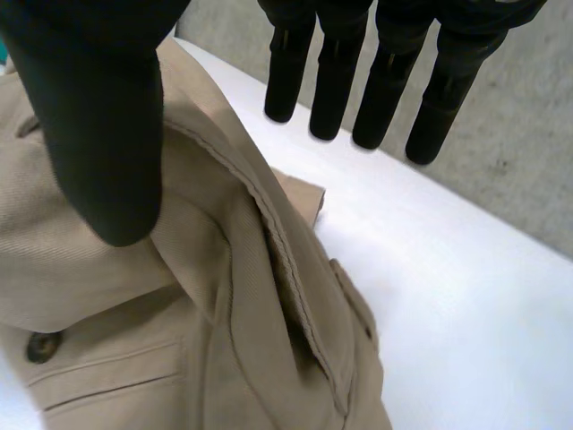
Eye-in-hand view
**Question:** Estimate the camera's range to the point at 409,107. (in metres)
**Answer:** 0.57 metres

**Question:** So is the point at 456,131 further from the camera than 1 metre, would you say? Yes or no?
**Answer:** No

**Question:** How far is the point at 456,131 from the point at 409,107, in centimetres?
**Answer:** 8 centimetres

